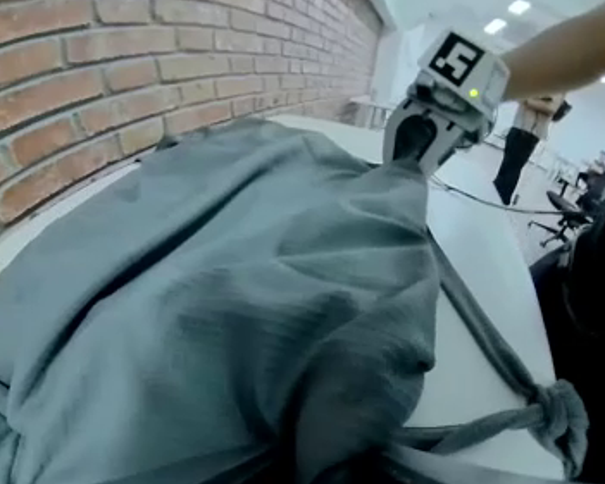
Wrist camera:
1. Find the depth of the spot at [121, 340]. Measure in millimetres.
135 millimeters
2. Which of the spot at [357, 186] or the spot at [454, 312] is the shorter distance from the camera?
the spot at [454, 312]
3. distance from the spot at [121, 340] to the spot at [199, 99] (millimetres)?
623 millimeters
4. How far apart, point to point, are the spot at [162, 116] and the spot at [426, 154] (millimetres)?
505 millimeters
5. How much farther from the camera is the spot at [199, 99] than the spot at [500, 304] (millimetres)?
402 millimeters
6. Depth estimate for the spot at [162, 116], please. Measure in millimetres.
512 millimeters
